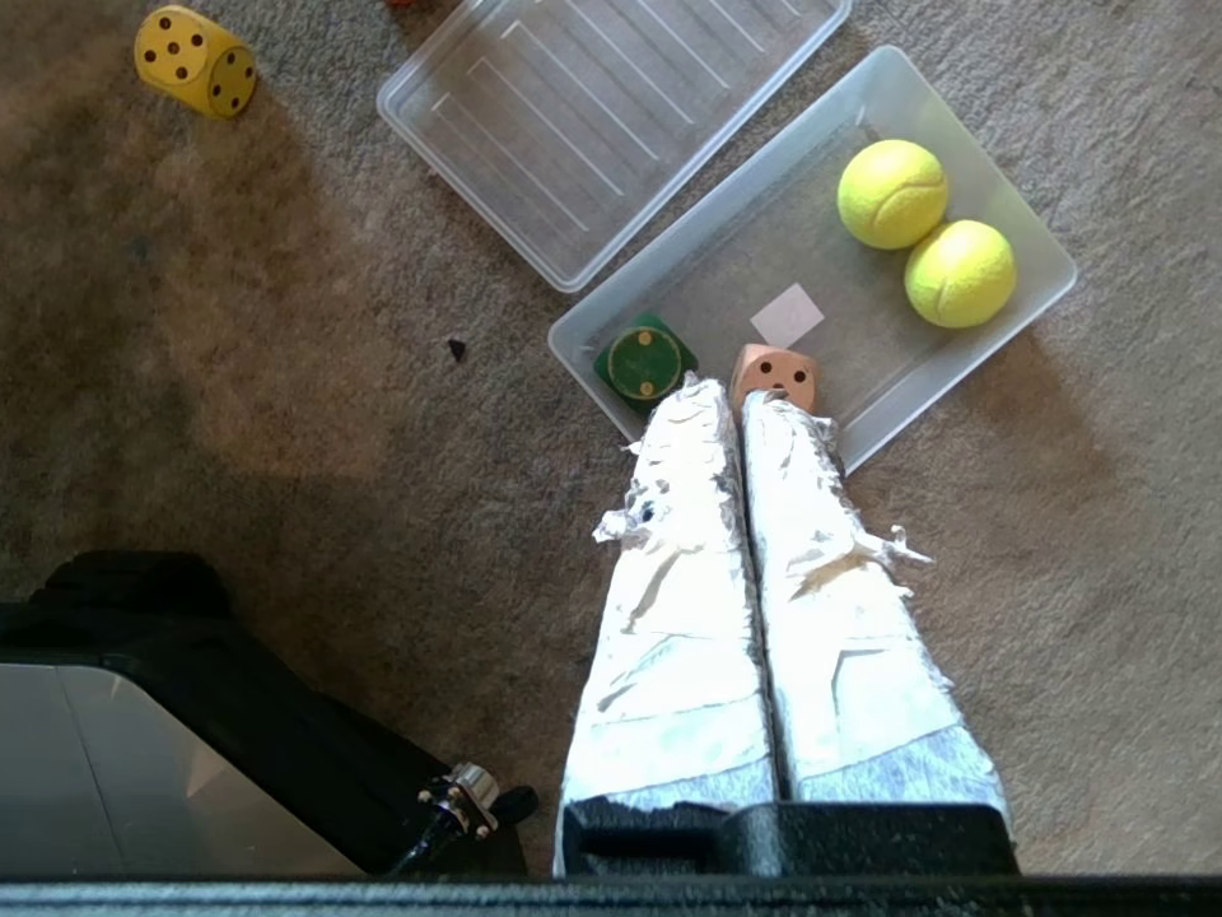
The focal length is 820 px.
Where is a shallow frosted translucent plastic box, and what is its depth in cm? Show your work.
Position in the image: (759, 240)
Opposite edges: (716, 188), (913, 419)
Span in pixels = sqrt((913 - 716)**2 + (419 - 188)**2) = 304 px
Actual span ~ 20.5 cm
Depth = focal length * actual span / span in pixels = 820 * 20.5 / 304 = 55.3 cm
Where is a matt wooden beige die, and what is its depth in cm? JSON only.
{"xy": [770, 367], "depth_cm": 51.4}
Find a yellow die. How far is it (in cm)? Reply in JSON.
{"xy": [194, 59], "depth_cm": 51.2}
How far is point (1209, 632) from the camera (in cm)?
58.3
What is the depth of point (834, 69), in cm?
55.7
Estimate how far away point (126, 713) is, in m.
0.319
